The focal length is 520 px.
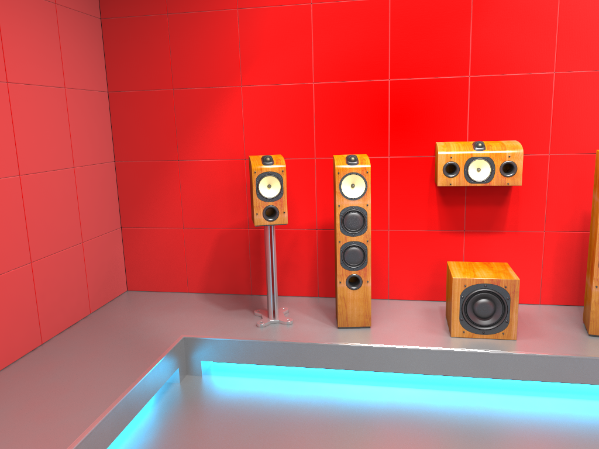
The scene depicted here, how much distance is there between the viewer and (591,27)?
3.10 m

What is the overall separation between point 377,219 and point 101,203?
1.94 m

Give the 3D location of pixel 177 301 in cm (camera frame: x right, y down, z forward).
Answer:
(-88, 56, 375)

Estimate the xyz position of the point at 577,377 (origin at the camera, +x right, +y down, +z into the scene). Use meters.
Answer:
(1.47, 0.81, 2.73)

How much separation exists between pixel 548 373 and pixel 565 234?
1.03m

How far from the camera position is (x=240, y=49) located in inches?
138

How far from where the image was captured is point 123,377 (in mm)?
2636

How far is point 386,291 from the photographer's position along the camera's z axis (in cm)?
365

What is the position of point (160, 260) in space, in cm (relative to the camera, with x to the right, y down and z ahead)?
(-105, 27, 393)

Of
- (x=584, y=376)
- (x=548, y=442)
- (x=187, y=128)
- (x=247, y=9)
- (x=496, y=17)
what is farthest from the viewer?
(x=187, y=128)

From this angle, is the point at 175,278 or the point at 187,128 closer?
the point at 187,128

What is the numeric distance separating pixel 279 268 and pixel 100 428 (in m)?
1.77

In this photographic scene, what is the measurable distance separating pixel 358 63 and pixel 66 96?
1.88 m

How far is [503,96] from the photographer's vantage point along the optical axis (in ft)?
10.7

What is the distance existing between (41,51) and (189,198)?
51.9 inches

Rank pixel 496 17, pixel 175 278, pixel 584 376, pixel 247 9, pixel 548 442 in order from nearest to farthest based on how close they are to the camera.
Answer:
pixel 548 442, pixel 584 376, pixel 496 17, pixel 247 9, pixel 175 278

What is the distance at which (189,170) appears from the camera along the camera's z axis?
3.74 metres

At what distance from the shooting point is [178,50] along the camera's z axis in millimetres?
3587

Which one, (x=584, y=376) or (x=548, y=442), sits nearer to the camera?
(x=548, y=442)

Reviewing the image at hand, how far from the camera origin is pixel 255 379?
3086 millimetres

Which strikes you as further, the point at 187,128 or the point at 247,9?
the point at 187,128

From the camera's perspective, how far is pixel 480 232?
3451 mm

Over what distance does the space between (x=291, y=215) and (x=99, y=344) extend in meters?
1.49
